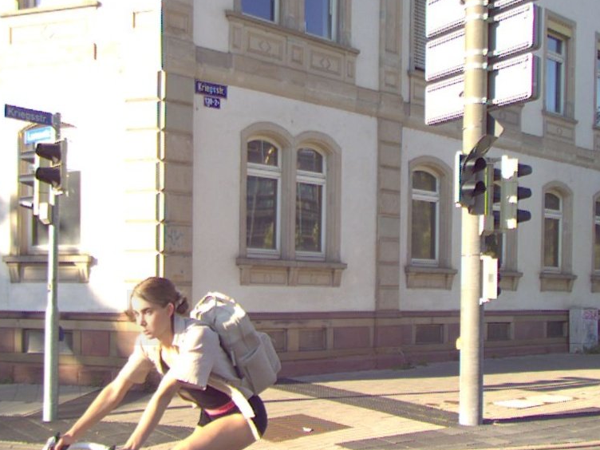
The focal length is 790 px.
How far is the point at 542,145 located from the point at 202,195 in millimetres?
9738

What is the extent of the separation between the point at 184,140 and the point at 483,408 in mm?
5514

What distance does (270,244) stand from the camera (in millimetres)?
13017

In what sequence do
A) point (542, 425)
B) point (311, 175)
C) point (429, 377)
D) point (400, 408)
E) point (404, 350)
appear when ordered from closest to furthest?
point (542, 425) → point (400, 408) → point (429, 377) → point (311, 175) → point (404, 350)

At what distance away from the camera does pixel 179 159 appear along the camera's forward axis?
1155cm

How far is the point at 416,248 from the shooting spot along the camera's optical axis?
51.8 ft

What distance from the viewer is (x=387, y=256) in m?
14.5

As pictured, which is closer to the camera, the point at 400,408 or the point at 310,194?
the point at 400,408

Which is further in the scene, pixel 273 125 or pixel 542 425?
pixel 273 125

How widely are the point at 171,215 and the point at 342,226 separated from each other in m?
3.61

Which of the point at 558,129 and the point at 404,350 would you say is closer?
the point at 404,350

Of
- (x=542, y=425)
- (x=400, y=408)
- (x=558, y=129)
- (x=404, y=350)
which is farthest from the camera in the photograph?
(x=558, y=129)

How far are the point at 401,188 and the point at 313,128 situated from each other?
234 centimetres

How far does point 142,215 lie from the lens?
11321 mm

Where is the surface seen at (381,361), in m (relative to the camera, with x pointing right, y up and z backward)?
(1.47, -2.37, -14.20)

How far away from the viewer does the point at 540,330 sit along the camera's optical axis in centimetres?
1828

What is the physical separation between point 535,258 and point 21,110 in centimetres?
1283

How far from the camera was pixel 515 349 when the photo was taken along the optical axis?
1751 cm

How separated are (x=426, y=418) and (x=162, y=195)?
15.6 ft

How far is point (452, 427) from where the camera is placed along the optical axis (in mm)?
9032

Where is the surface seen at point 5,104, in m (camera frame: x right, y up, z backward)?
(-3.31, 1.30, -8.88)

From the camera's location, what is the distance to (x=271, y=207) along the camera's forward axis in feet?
42.7

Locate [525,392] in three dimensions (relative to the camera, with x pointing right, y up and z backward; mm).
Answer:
(3323, -2381, -11710)
